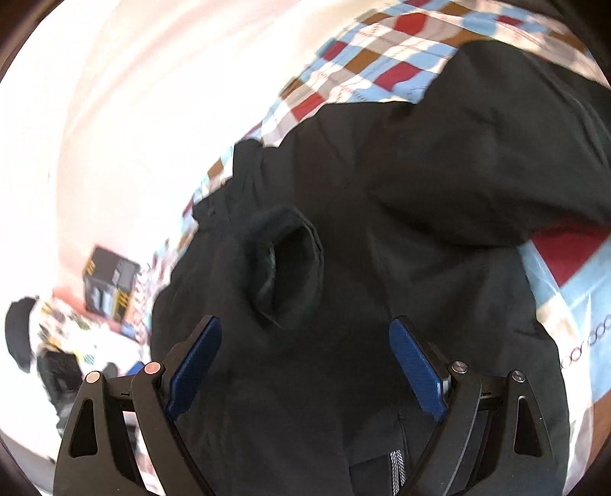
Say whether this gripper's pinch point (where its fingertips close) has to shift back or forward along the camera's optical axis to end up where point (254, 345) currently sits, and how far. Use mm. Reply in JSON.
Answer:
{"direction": "forward", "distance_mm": 46}

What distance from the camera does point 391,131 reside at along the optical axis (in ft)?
0.481

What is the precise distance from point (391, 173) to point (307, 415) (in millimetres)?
155

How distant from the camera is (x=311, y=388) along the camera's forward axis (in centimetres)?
12.9

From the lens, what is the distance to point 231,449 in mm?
144

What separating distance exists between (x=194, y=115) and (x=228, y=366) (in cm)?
61.5

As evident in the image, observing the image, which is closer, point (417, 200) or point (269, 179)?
point (417, 200)

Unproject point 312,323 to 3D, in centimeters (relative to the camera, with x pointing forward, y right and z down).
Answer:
(14.9, 0.5, 4.3)

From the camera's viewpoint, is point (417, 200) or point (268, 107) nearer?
point (417, 200)

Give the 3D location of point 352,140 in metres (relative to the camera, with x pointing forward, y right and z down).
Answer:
(0.183, 0.041, -0.101)

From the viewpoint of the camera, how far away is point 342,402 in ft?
0.367

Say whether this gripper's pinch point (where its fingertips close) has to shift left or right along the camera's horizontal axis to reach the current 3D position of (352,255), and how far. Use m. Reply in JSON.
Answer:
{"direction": "right", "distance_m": 0.029}

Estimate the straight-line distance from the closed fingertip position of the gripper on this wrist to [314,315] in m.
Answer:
0.022

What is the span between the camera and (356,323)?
12.9cm

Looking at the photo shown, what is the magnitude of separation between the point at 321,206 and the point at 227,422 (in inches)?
8.18

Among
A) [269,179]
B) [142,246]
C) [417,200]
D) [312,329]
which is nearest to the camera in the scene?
[417,200]

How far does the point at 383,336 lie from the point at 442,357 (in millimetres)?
44

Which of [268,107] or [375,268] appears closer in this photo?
[375,268]

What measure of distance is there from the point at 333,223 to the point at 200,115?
1.889 ft

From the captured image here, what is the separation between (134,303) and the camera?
0.779 meters

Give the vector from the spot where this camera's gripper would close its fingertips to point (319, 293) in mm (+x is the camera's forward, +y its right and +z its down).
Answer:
(24, 9, -13)

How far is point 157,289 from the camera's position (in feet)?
2.032

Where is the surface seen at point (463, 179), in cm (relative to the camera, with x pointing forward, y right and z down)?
(8.8, 7.5, -3.6)

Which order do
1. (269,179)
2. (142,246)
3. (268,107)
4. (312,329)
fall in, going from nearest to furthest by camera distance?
(312,329) < (269,179) < (268,107) < (142,246)

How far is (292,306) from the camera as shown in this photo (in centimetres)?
16.4

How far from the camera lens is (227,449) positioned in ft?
0.484

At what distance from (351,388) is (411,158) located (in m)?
0.132
